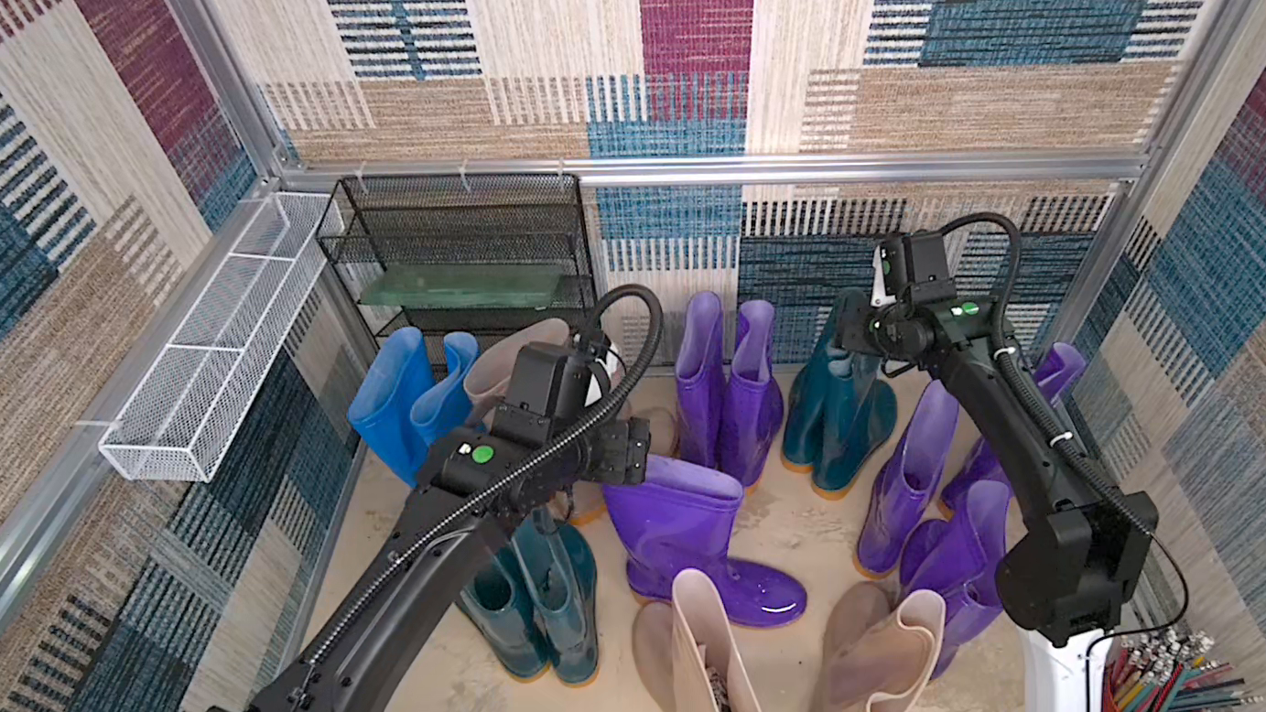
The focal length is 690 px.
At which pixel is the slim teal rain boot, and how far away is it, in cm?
(503, 609), 66.3 cm
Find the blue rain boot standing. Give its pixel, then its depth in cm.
(394, 383), 84.4 cm
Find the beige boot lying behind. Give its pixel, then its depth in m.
(898, 644), 0.653 m
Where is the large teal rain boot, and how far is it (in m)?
(566, 605), 0.663 m
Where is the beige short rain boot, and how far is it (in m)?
(687, 641), 0.639 m
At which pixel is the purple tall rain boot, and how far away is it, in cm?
(700, 382), 86.4 cm
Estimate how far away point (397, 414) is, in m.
0.839
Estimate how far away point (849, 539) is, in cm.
101.1
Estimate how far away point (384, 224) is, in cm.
103.6
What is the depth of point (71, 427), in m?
0.641
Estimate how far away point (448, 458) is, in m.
0.511
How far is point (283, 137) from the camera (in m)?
0.925
